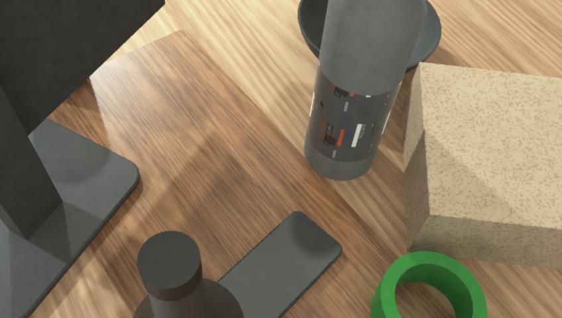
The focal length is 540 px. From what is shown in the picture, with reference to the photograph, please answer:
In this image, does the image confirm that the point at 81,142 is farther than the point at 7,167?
Yes

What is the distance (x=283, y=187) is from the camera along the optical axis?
2.097 feet

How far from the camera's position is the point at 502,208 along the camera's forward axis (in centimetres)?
53.9

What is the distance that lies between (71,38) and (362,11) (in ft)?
0.94

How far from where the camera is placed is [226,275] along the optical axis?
56.4 centimetres

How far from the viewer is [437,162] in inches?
22.27

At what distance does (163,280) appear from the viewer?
253 mm

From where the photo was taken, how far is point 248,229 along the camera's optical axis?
1.985 feet

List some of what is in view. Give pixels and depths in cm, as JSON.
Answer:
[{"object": "phone", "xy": [281, 267], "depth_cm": 57.3}]

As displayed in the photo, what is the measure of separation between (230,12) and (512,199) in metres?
0.48

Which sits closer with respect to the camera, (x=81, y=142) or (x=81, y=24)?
(x=81, y=24)

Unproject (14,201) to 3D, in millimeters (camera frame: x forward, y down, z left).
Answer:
(523, 41, 258)

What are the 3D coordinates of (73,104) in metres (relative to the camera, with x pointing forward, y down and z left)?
(0.690, -0.070, 0.264)

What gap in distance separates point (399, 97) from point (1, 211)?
19.61 inches

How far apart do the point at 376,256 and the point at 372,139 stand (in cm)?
12.9

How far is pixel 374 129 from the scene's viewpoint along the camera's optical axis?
57.6 cm

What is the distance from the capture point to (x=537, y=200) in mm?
547
